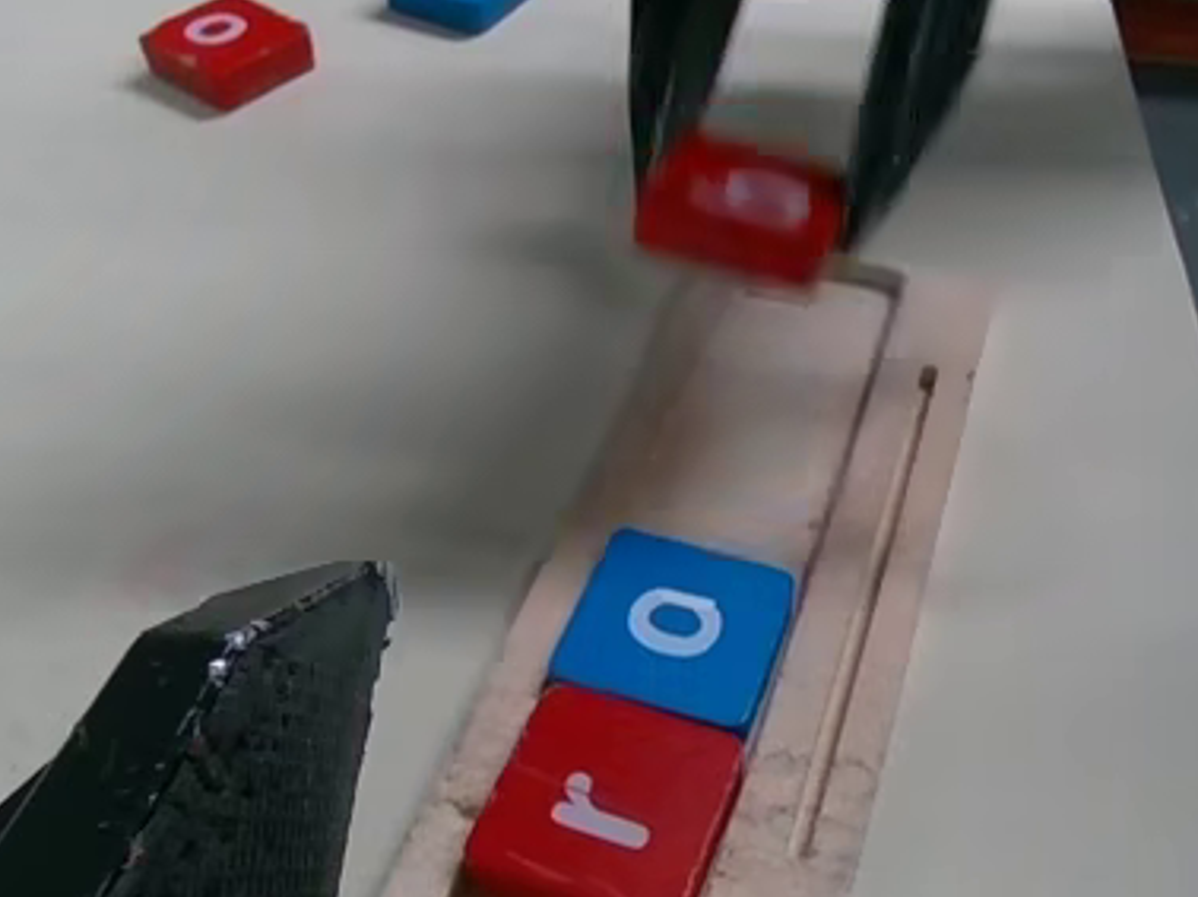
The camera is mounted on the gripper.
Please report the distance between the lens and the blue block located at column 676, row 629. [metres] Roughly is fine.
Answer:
I'd say 0.19 metres.
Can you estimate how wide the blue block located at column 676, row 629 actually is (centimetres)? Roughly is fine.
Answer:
Roughly 3 centimetres.
